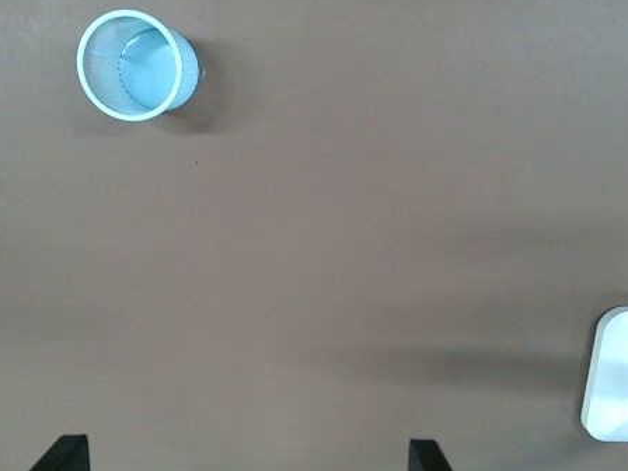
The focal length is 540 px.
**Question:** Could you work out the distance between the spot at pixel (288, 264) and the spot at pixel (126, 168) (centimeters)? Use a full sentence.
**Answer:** A string stretched from the spot at pixel (288, 264) to the spot at pixel (126, 168) would measure 20.2 centimetres.

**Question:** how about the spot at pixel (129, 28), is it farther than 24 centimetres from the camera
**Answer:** yes

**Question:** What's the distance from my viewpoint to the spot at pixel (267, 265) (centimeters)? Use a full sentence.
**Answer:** Relative to the camera, the spot at pixel (267, 265) sits at a depth of 60.4 centimetres.

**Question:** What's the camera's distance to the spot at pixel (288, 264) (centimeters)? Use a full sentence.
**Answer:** Along the camera's viewing axis, the spot at pixel (288, 264) is 60.4 centimetres out.

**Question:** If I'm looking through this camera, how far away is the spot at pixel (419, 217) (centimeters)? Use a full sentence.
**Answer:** In this image, the depth of the spot at pixel (419, 217) is roughly 59.3 centimetres.

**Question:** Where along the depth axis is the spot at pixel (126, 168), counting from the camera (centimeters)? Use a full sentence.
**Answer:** From the viewpoint of this photo, the spot at pixel (126, 168) is 57.5 centimetres away.

